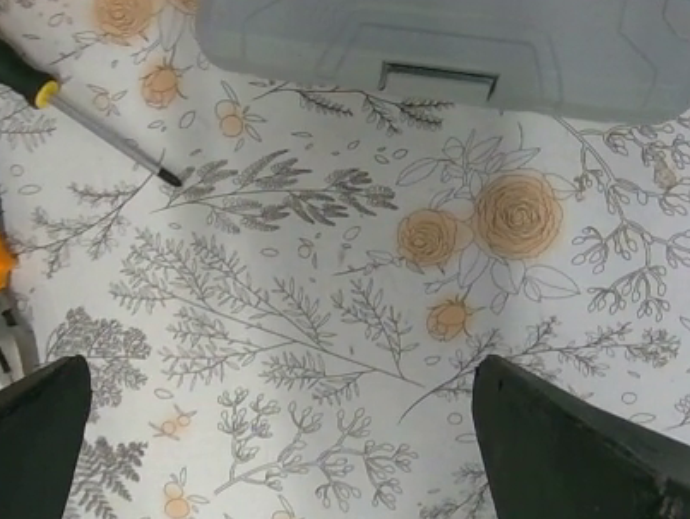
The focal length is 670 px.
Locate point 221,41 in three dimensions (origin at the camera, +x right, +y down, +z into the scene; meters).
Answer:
(-0.049, -0.085, 0.262)

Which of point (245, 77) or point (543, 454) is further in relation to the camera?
point (245, 77)

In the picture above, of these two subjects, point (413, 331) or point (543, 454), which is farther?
point (413, 331)

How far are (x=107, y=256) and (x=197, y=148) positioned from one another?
69 millimetres

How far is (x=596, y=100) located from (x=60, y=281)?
252mm

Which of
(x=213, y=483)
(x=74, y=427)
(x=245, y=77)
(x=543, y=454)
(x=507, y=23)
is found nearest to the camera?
(x=543, y=454)

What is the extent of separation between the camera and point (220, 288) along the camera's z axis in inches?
12.55

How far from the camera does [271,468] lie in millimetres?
327

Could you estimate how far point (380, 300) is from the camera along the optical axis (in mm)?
317

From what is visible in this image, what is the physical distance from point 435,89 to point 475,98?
0.016 m

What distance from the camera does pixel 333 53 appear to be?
0.260m

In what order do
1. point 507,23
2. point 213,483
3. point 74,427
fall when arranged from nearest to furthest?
point 74,427, point 507,23, point 213,483

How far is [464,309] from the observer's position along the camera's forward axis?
0.316 meters

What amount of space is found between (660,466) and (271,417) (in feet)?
0.836

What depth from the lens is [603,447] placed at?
93 mm

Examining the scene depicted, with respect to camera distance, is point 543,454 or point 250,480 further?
point 250,480

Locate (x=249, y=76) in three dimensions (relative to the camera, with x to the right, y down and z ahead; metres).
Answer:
(-0.044, -0.084, 0.308)

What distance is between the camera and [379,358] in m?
0.320

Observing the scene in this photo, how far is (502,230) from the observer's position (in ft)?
1.024

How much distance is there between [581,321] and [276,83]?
6.95 inches

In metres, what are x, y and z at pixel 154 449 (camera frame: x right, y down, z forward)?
(-0.096, 0.096, 0.328)

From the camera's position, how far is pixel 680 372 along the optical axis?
0.316 meters

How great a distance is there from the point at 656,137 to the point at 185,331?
9.08 inches
